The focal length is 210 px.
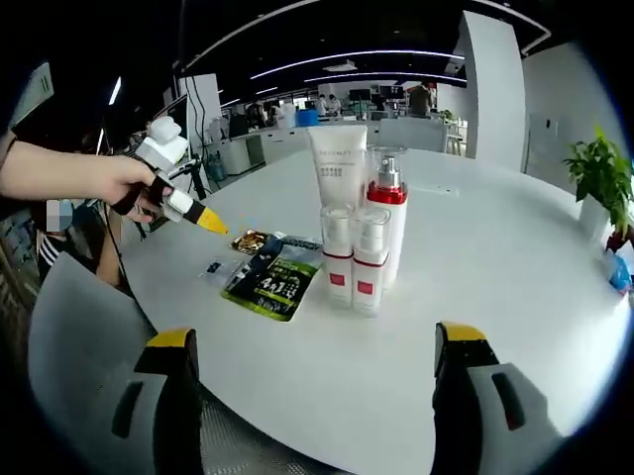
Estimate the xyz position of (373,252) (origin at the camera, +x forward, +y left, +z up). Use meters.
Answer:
(0.168, -0.048, -0.013)

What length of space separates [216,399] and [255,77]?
19.086ft

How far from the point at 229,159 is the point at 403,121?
318.1 centimetres

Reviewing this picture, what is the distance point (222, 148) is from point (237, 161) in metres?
0.408

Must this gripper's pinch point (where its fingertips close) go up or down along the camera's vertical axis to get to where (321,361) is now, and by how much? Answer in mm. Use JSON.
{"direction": "down", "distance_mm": 66}

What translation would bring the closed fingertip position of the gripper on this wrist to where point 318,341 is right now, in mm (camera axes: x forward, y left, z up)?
(68, 8, -53)

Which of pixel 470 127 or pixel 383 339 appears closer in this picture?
pixel 383 339

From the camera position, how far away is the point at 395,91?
3.599 metres

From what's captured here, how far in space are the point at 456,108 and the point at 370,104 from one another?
230.0cm

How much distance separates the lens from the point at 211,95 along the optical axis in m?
3.337

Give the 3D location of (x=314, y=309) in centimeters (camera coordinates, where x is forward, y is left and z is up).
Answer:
(23.2, 0.1, -8.4)

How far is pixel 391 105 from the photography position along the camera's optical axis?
3659mm

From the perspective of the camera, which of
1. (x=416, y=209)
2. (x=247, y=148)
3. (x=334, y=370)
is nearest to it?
(x=334, y=370)

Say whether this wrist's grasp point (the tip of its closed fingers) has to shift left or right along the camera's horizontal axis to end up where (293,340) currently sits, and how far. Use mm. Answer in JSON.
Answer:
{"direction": "left", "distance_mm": 34}

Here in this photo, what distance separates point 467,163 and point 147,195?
3.508 ft

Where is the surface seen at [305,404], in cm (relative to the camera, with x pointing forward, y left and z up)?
(14.0, 0.9, -14.8)

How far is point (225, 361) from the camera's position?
0.586ft

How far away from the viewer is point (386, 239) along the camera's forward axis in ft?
0.558

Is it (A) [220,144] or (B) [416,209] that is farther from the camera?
(A) [220,144]

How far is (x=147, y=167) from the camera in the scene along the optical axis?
0.642 feet

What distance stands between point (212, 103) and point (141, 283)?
15.490 ft

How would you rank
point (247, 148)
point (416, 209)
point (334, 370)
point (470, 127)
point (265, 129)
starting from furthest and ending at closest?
point (247, 148), point (265, 129), point (470, 127), point (416, 209), point (334, 370)

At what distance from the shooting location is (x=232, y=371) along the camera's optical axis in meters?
0.169

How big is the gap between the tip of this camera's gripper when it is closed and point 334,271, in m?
0.073

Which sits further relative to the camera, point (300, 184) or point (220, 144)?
point (220, 144)

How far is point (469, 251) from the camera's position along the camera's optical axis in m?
0.273

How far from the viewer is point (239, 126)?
3105 mm
